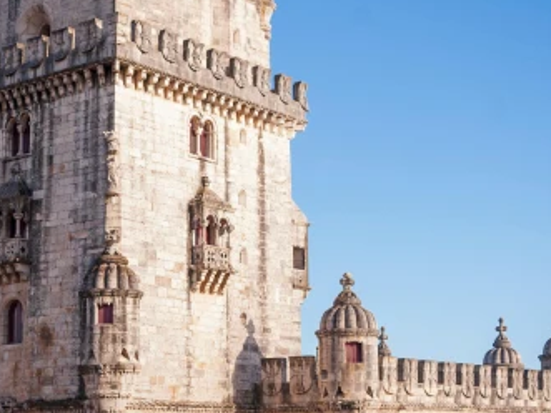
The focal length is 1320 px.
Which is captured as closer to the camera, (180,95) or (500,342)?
(180,95)

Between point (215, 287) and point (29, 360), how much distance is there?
237 inches

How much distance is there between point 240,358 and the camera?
40928mm

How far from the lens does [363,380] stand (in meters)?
39.5

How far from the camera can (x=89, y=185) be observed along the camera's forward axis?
1482 inches

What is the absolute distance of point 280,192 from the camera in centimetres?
4355

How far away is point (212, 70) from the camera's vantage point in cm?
4086

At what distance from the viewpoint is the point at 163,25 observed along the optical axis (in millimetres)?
40349

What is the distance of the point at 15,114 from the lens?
40.2 m

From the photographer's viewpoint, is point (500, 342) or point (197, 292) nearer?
point (197, 292)

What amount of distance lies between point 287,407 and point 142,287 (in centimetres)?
653

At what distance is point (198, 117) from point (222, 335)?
6763 mm

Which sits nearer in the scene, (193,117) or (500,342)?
(193,117)

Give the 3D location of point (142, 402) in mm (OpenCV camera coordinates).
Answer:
(-3752, 5510, 36898)

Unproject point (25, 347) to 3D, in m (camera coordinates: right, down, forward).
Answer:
(-7.33, 4.13, 38.33)

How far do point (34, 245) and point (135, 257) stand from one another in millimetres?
3371

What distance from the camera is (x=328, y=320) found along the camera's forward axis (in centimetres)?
3999

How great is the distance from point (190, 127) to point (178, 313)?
5839mm

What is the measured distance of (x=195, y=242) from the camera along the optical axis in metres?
39.4

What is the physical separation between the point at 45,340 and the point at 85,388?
2.57 meters

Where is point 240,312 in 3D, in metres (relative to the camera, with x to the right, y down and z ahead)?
(-1.10, 3.31, 41.14)
